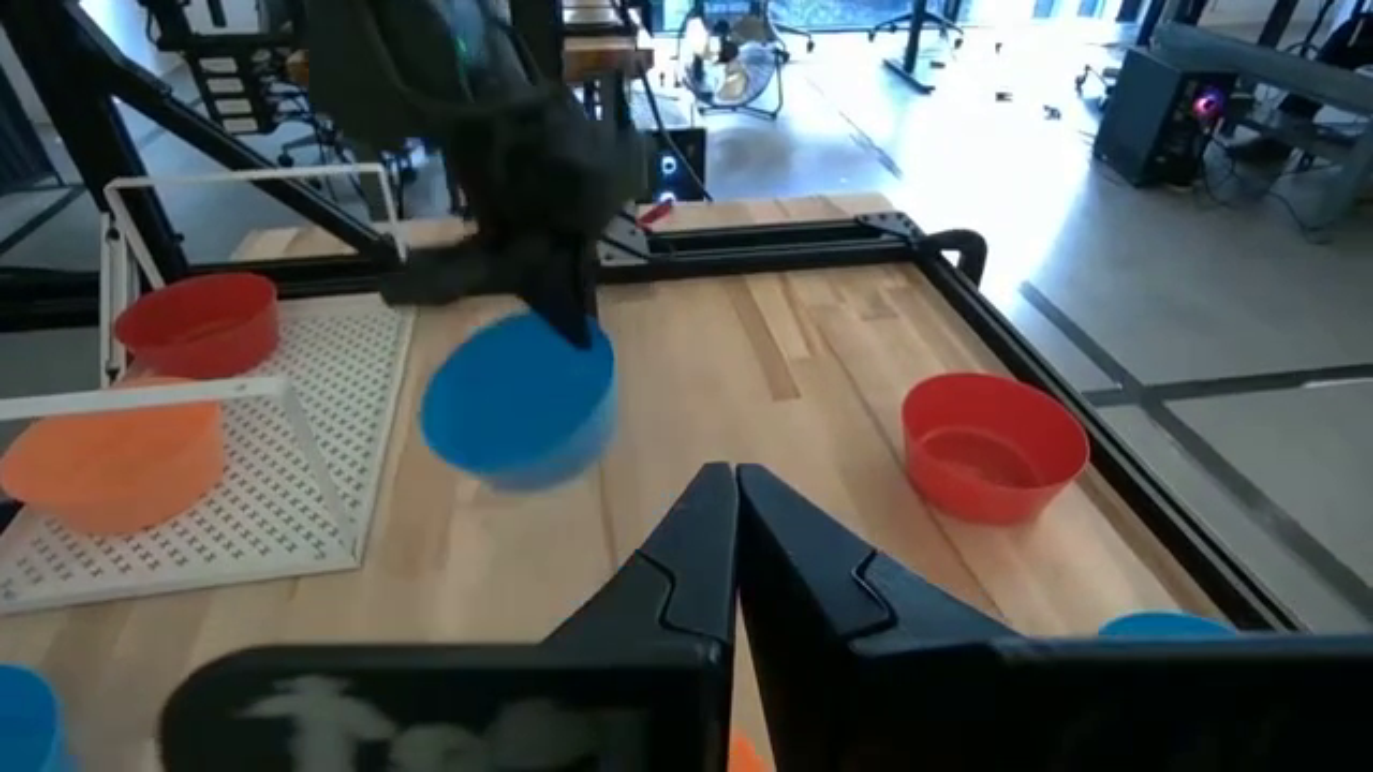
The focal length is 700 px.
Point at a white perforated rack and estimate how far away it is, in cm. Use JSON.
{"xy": [279, 524], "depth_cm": 45.0}
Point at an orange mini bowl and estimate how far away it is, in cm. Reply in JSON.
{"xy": [112, 470], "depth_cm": 45.4}
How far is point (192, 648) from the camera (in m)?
0.38
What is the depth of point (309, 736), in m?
0.03
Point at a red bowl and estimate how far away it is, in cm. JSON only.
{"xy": [998, 451], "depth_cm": 50.8}
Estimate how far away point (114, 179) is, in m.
0.57
